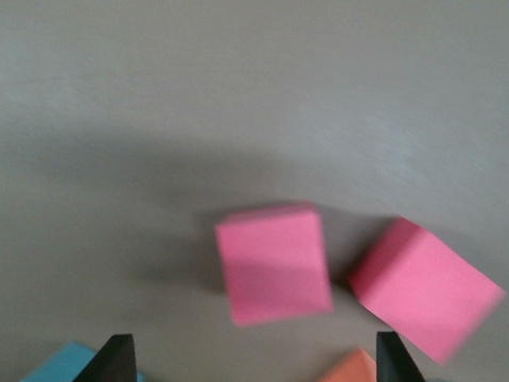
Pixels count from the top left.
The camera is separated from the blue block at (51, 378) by twenty-seven centimetres.
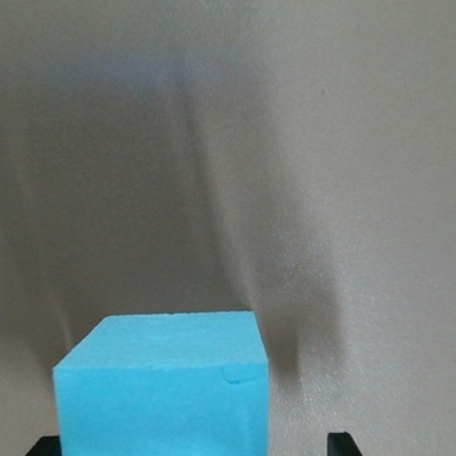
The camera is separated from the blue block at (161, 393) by twelve centimetres.
